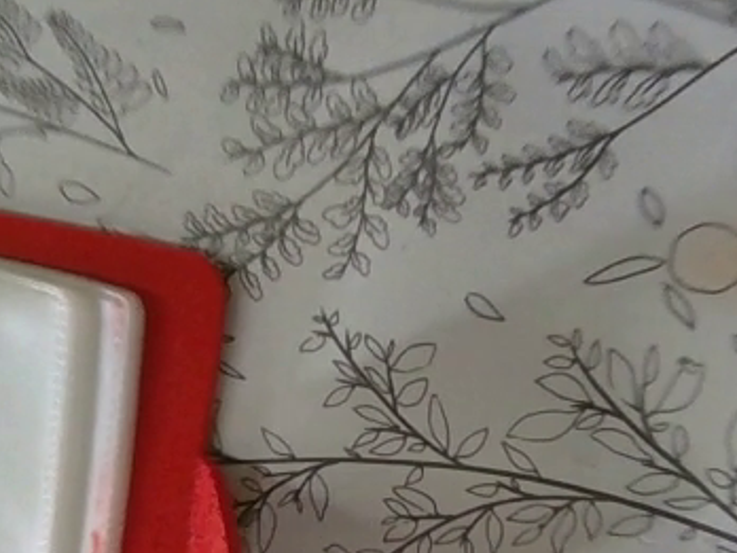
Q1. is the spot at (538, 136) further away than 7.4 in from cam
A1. Nope.

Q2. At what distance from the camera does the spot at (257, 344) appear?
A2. Approximately 11.9 cm.

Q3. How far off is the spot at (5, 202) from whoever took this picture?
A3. Approximately 12.3 cm.

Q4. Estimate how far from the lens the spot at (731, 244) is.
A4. Approximately 10.8 cm.

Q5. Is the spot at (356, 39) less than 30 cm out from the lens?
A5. Yep.

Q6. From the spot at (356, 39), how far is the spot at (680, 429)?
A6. Approximately 6.6 cm.

